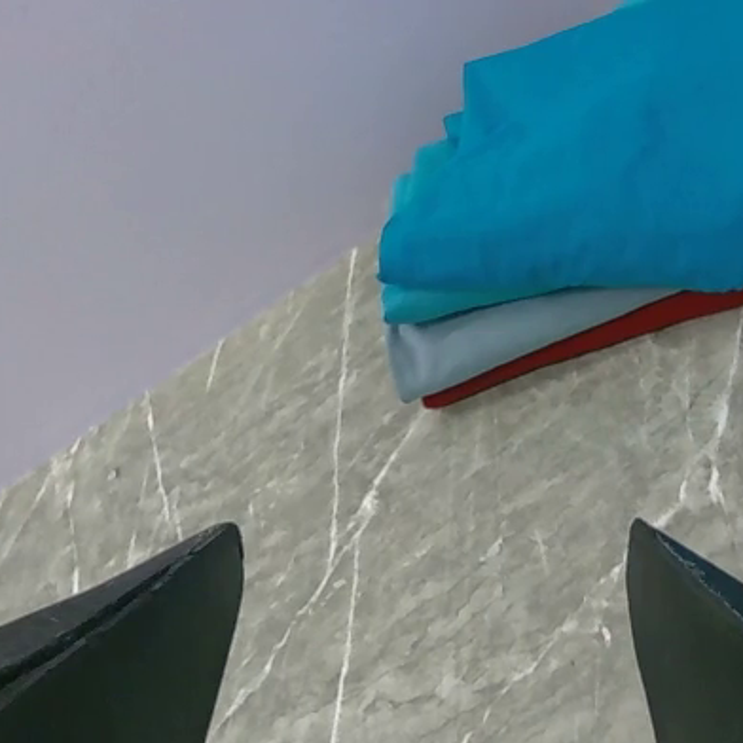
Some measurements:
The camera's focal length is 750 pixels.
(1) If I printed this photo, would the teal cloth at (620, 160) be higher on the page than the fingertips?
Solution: Yes.
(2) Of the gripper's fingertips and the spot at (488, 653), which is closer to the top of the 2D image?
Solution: The gripper's fingertips.
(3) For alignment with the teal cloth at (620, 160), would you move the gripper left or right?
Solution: Right.
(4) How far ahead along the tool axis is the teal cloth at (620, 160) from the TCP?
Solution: 276 mm.
